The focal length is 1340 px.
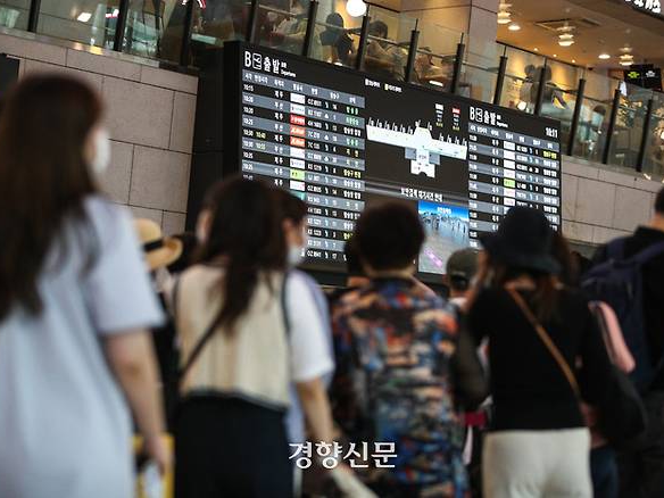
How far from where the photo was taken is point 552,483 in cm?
454

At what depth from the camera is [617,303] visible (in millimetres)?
5362

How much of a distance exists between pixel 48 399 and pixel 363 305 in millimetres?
1591

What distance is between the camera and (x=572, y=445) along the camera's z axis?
178 inches

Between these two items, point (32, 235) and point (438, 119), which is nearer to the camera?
point (32, 235)

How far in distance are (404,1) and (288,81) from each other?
21.8ft

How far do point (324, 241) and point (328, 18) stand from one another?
233 cm

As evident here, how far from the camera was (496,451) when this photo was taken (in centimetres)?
458

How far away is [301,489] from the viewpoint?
432 centimetres

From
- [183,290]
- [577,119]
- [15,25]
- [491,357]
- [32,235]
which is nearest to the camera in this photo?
[32,235]

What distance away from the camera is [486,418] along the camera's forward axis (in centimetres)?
569

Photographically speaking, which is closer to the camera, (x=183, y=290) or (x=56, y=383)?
(x=56, y=383)

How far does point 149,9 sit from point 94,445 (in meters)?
8.28

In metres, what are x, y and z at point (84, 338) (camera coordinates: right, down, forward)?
(-0.52, 0.19, 2.85)

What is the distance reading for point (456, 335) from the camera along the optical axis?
428 centimetres

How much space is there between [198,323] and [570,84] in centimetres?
1148

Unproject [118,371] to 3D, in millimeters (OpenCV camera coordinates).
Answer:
(-455, 261, 2875)

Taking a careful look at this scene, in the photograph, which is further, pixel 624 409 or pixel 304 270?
pixel 304 270

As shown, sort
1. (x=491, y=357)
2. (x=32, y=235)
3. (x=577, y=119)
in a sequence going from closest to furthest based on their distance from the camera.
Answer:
(x=32, y=235) → (x=491, y=357) → (x=577, y=119)

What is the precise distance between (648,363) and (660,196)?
0.70 m

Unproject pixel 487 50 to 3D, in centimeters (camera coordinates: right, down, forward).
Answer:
(159, -203, 1374)

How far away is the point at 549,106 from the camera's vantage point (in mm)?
14332

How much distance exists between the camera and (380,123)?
11294 millimetres
